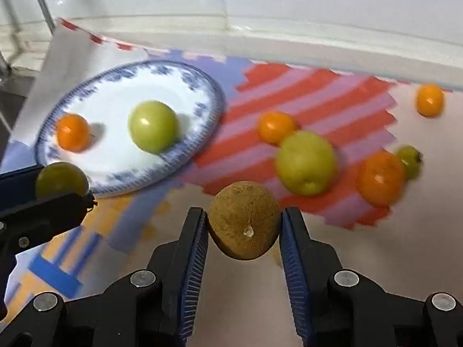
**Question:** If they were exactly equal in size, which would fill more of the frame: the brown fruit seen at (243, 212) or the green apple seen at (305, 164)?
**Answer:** The brown fruit

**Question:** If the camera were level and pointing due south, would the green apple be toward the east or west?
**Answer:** West

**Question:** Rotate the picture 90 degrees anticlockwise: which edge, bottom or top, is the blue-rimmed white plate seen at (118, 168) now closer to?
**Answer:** Bottom

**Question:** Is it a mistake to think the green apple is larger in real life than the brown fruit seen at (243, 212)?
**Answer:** No

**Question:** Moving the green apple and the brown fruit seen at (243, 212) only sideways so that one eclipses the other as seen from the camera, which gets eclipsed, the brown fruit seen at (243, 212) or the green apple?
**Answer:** The green apple

